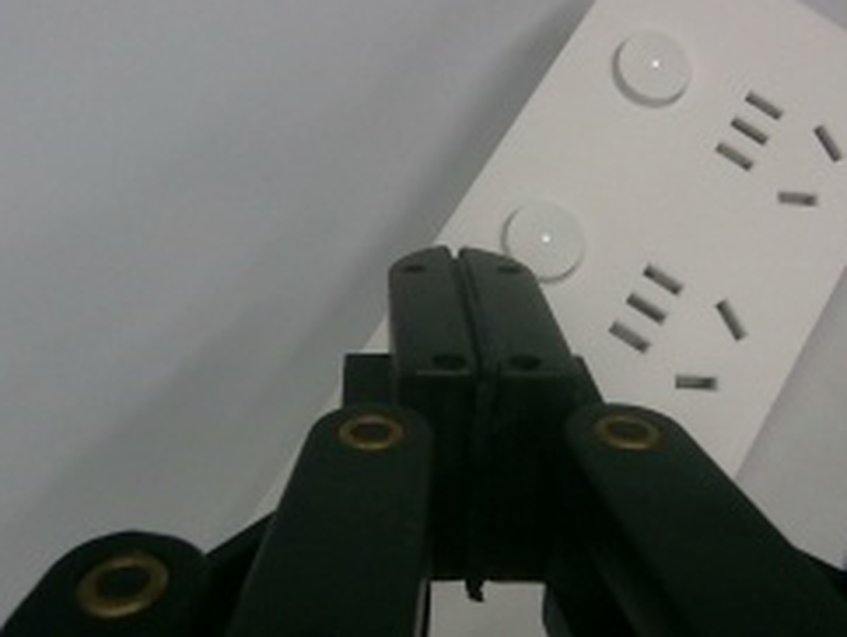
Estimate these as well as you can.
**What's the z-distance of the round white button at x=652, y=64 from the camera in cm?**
14.7 centimetres

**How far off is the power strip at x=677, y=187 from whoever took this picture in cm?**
14.5 centimetres

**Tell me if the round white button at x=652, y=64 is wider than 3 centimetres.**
No

